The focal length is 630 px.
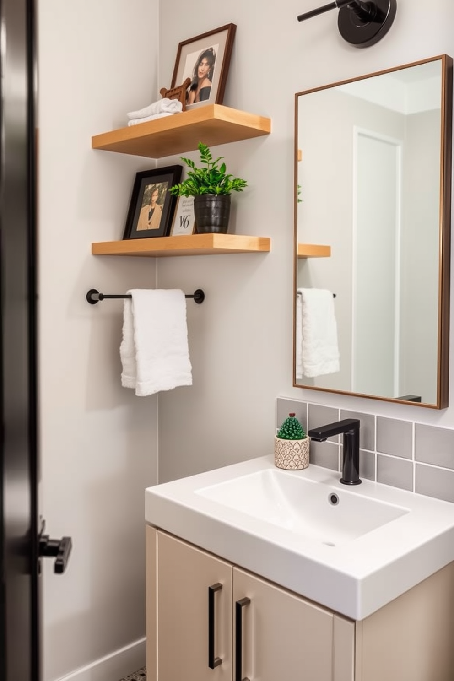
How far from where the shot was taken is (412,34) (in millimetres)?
1498

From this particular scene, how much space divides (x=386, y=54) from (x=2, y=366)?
53.2 inches

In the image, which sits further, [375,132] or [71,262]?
[71,262]

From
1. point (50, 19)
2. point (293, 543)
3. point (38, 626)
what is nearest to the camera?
point (38, 626)

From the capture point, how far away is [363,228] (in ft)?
5.29

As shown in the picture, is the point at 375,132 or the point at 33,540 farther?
the point at 375,132

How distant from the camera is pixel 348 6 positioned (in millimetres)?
1563

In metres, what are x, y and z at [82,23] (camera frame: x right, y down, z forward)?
(-0.46, -1.00, 1.98)

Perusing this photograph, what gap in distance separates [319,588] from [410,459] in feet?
1.62

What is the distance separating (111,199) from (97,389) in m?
0.64

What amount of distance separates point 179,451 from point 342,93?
1286mm

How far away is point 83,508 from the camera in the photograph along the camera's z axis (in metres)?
2.08

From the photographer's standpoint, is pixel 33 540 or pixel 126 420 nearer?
pixel 33 540

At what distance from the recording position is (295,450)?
1.72 meters

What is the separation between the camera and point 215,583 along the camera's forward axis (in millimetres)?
1397

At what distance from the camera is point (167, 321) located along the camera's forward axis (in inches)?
78.7

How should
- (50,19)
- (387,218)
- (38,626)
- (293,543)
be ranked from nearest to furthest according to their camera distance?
(38,626) → (293,543) → (387,218) → (50,19)

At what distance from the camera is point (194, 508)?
56.4 inches

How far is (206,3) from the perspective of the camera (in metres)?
2.02

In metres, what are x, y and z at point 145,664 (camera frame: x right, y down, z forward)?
(-0.29, 1.17, 2.26)

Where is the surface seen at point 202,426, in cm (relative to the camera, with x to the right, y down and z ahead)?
(-8, 29, 213)

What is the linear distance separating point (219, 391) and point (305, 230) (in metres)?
0.62

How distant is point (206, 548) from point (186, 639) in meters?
0.26
